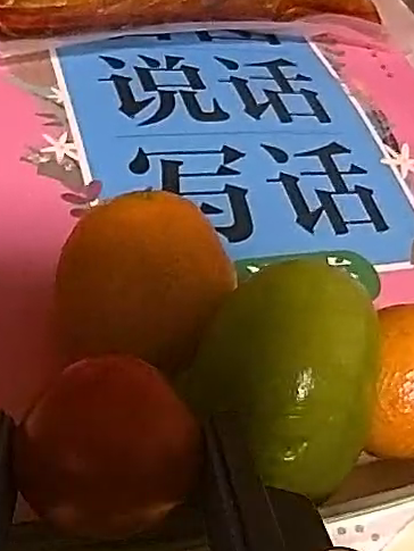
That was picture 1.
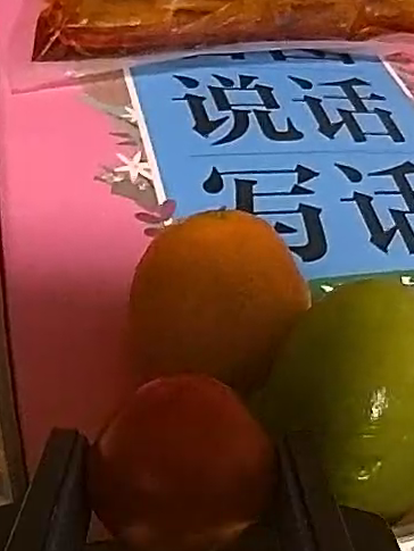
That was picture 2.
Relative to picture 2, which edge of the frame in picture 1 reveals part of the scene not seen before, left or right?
right
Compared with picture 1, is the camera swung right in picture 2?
no
